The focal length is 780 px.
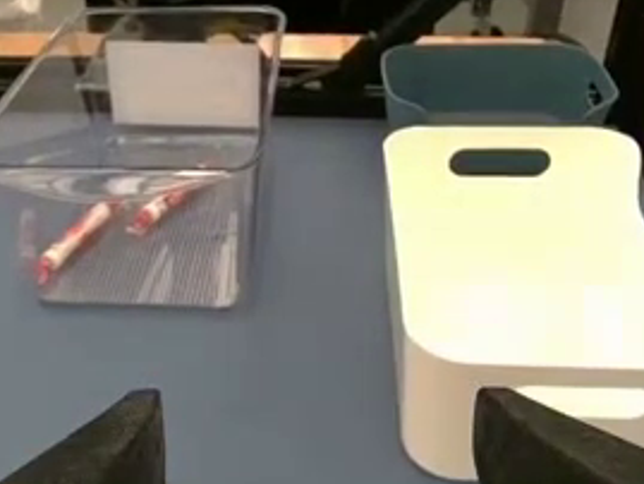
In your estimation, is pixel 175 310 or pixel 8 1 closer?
pixel 175 310

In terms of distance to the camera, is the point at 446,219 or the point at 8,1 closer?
the point at 446,219

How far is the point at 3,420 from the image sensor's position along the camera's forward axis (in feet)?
1.218

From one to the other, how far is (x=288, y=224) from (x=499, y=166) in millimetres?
140

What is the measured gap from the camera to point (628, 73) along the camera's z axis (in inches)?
23.86

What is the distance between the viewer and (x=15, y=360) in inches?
16.04

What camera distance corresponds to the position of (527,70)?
0.615m

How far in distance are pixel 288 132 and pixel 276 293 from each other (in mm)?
205

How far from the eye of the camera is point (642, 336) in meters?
0.401

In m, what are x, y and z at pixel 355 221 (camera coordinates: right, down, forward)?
(0.021, -0.013, 0.527)

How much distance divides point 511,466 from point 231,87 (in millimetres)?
518

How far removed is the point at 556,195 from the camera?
1.544 ft

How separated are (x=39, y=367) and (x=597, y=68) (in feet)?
1.445

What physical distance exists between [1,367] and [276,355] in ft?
0.491

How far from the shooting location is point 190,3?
0.632 meters

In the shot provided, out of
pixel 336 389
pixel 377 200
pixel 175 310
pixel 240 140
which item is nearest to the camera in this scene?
pixel 336 389

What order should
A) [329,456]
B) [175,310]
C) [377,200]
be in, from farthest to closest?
[377,200]
[175,310]
[329,456]

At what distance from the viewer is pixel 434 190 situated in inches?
18.61

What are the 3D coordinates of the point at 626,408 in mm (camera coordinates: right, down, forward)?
(121, 67, 320)

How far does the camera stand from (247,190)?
1.275ft

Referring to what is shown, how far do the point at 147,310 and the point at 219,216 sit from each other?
86 mm

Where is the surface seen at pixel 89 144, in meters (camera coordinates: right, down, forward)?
(-0.167, -0.069, 0.548)

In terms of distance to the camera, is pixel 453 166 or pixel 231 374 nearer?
pixel 231 374
